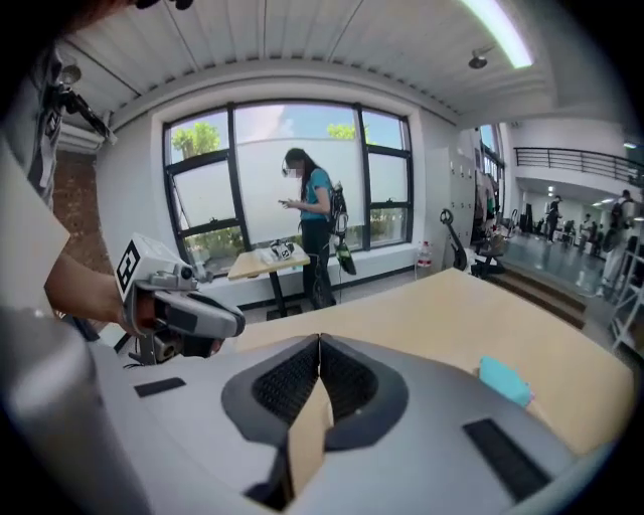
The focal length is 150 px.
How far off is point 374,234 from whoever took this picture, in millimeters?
around 2330 millimeters

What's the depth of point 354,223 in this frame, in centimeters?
around 214 centimeters

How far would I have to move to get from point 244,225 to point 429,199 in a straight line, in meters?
around 2.59 meters

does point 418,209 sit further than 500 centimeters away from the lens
no

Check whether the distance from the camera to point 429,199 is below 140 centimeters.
no

